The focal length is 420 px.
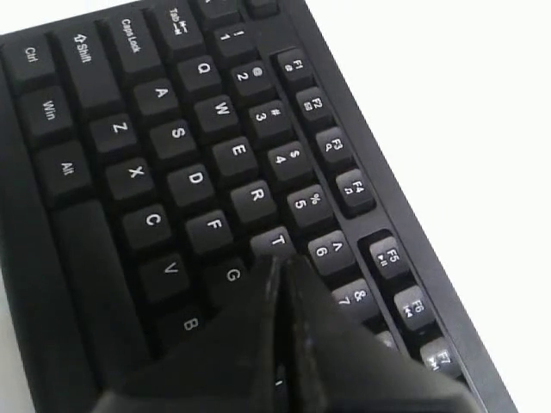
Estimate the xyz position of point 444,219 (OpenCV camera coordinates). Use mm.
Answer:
(76, 14, 191)

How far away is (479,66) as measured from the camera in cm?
22.1

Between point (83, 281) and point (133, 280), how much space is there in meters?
0.02

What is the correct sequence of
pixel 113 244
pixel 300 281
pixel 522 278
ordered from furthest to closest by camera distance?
pixel 522 278 → pixel 113 244 → pixel 300 281

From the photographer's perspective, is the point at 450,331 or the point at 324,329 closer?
the point at 324,329

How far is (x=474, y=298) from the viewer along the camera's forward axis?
0.18 metres

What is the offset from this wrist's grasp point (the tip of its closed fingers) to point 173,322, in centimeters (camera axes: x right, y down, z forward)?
(-3.5, 1.0, 2.0)

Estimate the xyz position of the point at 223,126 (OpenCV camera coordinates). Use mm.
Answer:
(-20, -24, 163)

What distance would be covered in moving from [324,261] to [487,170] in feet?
0.34

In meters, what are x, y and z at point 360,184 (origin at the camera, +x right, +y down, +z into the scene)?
(0.033, -0.001, 0.162)

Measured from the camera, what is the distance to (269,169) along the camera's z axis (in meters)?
0.16

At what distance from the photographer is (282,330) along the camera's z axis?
10.5 cm

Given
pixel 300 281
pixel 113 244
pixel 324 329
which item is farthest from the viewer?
pixel 113 244

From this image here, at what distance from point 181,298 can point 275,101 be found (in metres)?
0.08

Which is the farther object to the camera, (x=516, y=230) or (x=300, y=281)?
(x=516, y=230)

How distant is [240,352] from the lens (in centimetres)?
6.7

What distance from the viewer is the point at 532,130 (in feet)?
0.70

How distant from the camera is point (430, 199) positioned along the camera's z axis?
0.634ft

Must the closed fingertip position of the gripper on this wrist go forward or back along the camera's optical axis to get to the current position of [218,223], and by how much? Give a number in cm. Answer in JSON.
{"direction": "forward", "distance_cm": 3.2}

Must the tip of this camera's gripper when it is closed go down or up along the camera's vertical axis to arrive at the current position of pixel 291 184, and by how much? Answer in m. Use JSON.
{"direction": "up", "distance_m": 0.035}

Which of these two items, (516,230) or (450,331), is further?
(516,230)

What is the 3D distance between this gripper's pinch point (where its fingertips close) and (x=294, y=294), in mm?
30

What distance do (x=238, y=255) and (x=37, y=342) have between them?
70 millimetres

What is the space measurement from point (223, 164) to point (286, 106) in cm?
3.6

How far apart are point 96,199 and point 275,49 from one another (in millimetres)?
93

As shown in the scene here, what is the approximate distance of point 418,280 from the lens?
0.512 feet

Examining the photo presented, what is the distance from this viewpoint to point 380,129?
200mm
